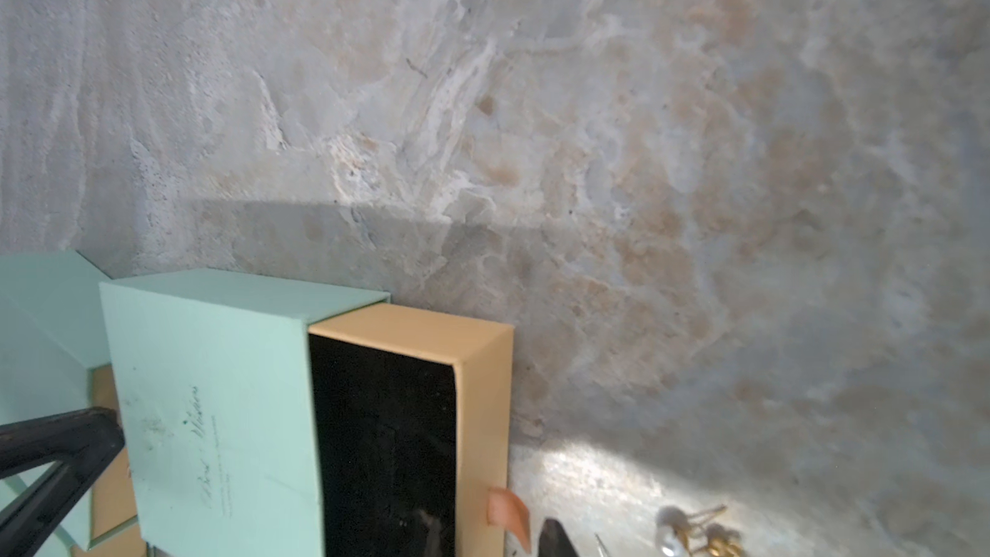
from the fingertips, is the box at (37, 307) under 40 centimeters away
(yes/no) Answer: Yes.
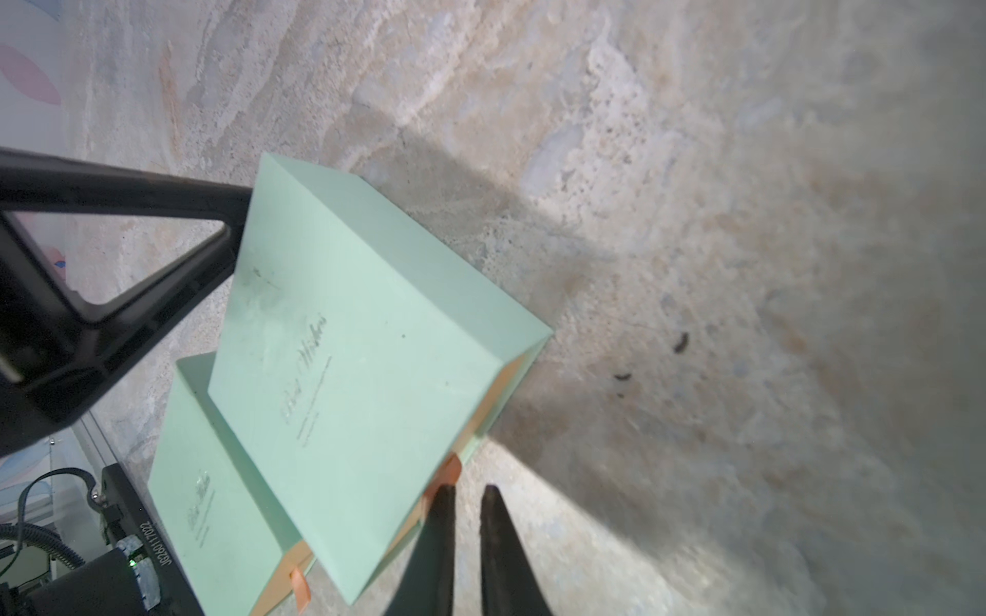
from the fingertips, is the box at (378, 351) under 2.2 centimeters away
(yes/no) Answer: No.
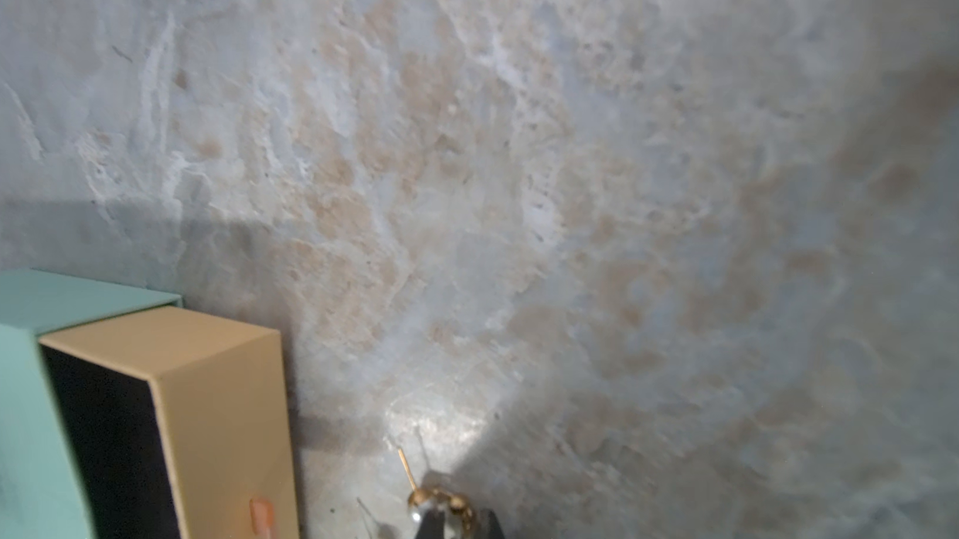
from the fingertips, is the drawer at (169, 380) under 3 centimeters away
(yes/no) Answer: No.
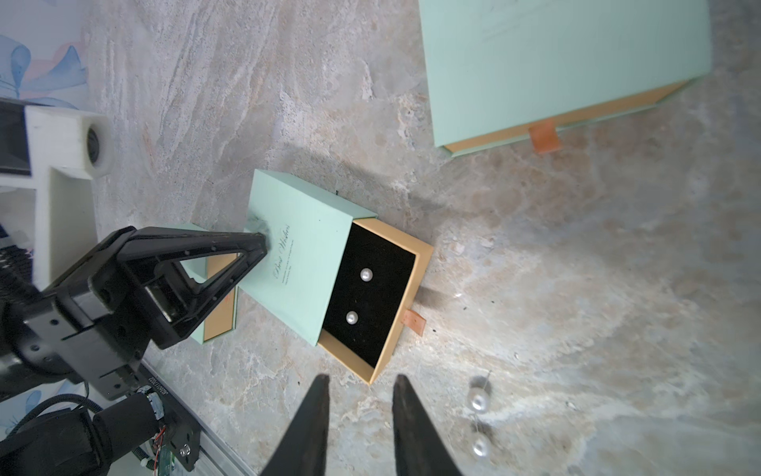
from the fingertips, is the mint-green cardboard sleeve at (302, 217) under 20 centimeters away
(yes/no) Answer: Yes.
